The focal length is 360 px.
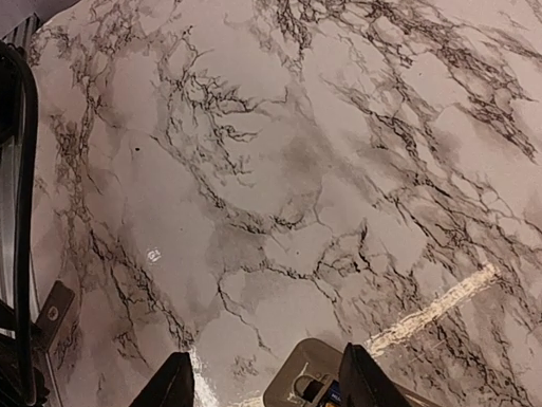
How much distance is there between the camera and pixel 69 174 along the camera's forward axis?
0.297 meters

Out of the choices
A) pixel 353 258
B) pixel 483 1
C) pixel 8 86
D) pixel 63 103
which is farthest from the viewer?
pixel 8 86

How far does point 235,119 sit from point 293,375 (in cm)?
18.9

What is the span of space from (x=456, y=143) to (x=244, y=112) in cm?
16.1

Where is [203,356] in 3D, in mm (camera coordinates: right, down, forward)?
(-41, 95, 210)

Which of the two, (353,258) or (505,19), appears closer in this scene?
(353,258)

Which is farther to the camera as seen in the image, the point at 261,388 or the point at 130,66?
the point at 130,66

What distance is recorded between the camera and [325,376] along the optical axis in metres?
0.172

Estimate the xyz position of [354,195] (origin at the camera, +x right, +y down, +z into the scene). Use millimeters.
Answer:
(54, -5, 231)

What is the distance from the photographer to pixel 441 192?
21.8cm

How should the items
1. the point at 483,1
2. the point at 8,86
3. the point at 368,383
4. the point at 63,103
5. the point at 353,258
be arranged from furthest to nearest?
the point at 8,86 → the point at 63,103 → the point at 483,1 → the point at 353,258 → the point at 368,383

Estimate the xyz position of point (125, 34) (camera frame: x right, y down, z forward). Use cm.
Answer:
(-17.0, -19.7, 37.0)

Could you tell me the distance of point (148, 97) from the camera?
31.2 centimetres

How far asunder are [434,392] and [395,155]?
152mm

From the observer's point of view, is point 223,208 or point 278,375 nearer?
point 278,375

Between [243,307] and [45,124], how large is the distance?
0.298 m

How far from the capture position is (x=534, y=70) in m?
0.236

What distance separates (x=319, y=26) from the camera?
30.1cm

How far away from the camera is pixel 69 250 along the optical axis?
0.264m

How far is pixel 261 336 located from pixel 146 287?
0.288 ft

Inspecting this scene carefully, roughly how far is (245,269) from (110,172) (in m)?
0.148

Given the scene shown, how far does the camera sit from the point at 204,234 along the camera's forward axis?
9.58 inches

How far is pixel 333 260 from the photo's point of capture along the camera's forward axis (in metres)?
0.217
